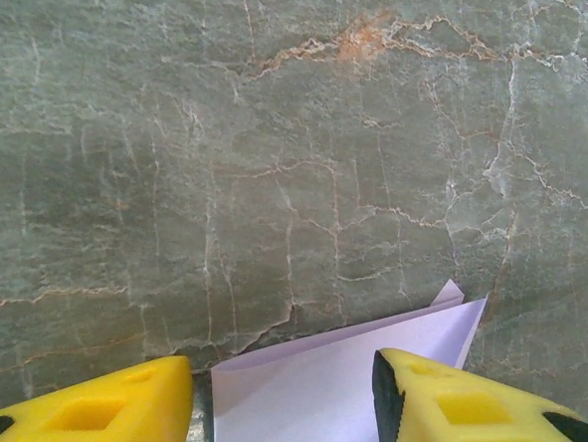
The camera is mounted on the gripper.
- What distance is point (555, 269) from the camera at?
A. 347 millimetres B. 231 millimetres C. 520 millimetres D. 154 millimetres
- D
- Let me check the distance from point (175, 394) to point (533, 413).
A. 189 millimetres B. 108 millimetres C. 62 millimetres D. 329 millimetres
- C
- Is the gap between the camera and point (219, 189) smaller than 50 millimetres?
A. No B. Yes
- A
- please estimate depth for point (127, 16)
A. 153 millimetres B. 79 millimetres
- B
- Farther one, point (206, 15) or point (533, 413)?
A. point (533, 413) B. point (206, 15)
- B
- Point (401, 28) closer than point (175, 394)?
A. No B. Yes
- A
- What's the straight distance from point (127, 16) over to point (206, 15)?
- 17 millimetres
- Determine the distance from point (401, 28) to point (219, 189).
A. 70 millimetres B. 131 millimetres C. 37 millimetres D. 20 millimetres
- A
